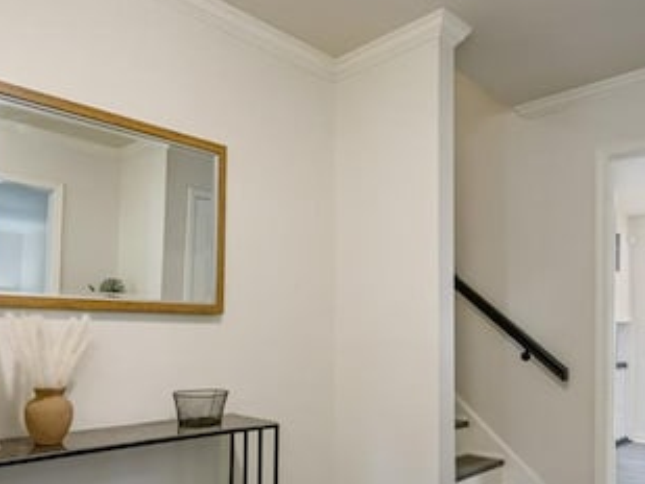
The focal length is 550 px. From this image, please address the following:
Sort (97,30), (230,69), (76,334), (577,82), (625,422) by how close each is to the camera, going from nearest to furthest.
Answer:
(76,334) → (97,30) → (230,69) → (577,82) → (625,422)

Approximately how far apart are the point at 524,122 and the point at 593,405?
1668mm

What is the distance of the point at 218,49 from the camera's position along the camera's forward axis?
234 centimetres

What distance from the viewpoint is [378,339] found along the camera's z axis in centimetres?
248

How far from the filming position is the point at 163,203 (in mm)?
2028

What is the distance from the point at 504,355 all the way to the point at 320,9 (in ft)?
7.14

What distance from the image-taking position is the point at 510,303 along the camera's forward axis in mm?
3383

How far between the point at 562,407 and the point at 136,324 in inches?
93.9

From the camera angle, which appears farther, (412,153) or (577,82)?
(577,82)

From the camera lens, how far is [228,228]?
7.35ft

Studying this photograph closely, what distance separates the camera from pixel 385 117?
2.61 m

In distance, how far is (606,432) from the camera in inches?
115

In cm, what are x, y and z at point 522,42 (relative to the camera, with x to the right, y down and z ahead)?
(90, -89, 278)

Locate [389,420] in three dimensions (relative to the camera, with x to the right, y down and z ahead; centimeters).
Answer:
(29, 80, 239)

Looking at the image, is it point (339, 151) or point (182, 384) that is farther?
point (339, 151)

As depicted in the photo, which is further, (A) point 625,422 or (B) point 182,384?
(A) point 625,422

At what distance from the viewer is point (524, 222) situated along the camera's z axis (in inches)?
134

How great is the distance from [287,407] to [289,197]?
942 millimetres

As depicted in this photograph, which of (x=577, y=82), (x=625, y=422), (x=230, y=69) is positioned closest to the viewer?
(x=230, y=69)

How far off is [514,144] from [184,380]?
98.0 inches

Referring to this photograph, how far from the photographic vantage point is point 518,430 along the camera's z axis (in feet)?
10.5

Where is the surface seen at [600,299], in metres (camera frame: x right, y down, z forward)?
(1.45, 0.32, 3.05)

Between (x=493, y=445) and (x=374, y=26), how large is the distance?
94.1 inches
